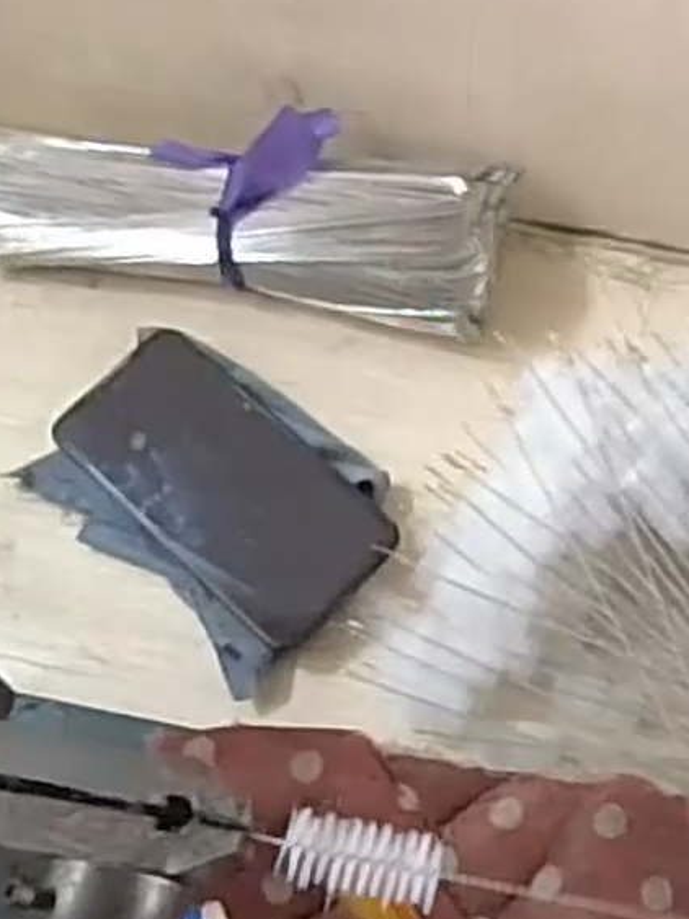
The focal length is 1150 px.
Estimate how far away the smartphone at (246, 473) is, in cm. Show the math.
Edge pixels: (113, 370), (351, 597)
Real size across the line of sight ≈ 14.9 cm
Apparent size = √((351 - 113)² + (597 - 370)²) = 329 px
Depth = focal length · real size / apparent size = 1150 · 14.9 / 329 = 52.1 cm
